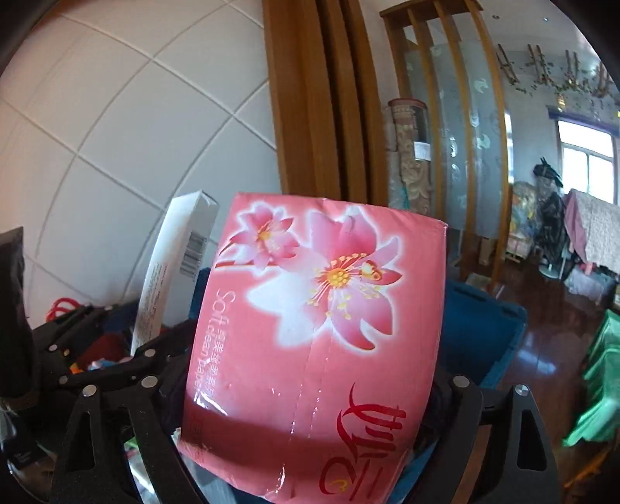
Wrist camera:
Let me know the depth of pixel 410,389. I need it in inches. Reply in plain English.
In this image, the depth of pixel 410,389 is roughly 2.4 in.
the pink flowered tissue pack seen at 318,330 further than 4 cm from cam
yes
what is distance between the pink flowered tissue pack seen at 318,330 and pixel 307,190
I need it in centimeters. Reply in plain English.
The vector from the pink flowered tissue pack seen at 318,330 to pixel 307,190 has a length of 82.6 cm.
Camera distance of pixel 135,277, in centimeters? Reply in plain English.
From the viewpoint of this photo, pixel 135,277 is 69.1 cm away.
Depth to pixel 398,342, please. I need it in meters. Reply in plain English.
The depth of pixel 398,342 is 0.065 m.
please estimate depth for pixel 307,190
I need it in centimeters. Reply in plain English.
Looking through the camera, pixel 307,190 is about 84.3 cm away.
